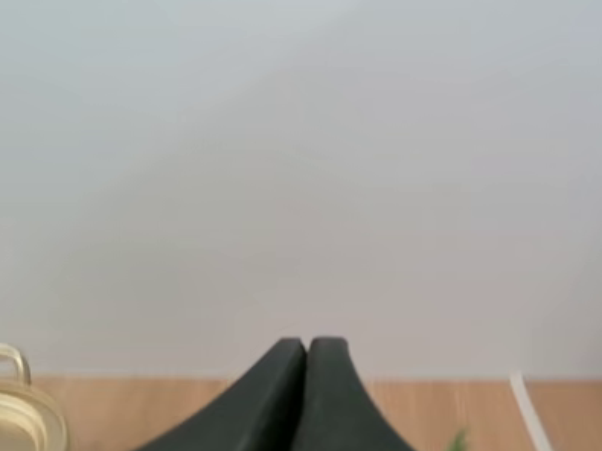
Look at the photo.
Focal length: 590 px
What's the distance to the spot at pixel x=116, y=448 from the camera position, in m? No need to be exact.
0.48 metres from the camera.
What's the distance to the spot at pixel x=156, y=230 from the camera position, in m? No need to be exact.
0.51 metres from the camera.
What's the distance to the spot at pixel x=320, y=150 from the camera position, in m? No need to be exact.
0.47 metres from the camera.
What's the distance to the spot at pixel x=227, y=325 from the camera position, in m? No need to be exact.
0.54 metres from the camera.
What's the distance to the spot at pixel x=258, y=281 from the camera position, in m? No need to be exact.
0.52 metres from the camera.
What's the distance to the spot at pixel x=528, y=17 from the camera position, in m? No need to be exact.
0.42 metres from the camera.
